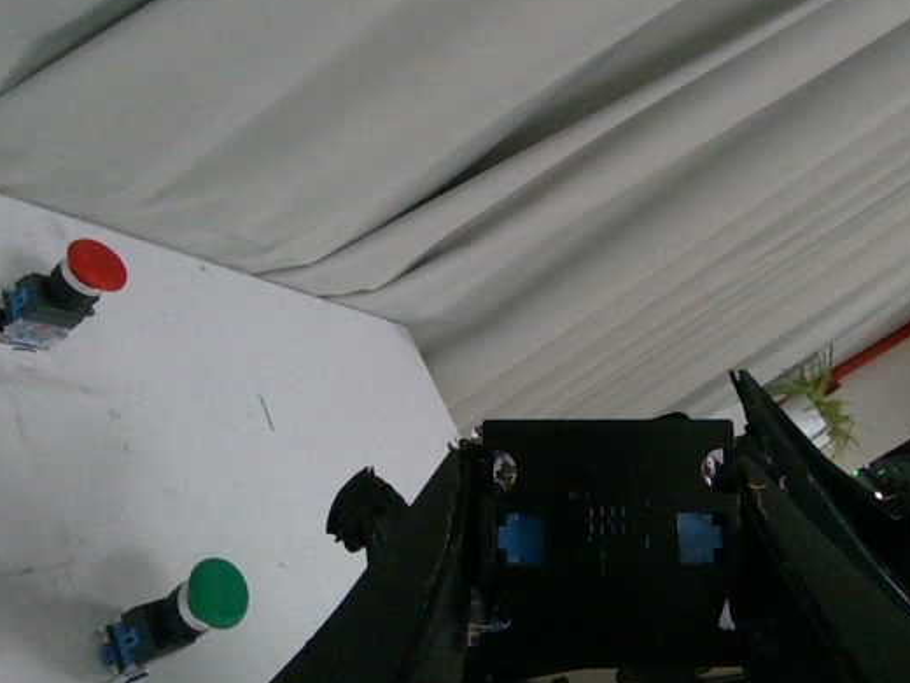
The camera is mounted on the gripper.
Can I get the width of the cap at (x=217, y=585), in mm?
32 millimetres
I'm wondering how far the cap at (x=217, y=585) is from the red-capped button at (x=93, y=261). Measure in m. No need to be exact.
0.21 metres
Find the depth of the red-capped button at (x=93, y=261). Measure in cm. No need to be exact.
42 centimetres
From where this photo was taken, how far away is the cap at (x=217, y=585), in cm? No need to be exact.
37 centimetres
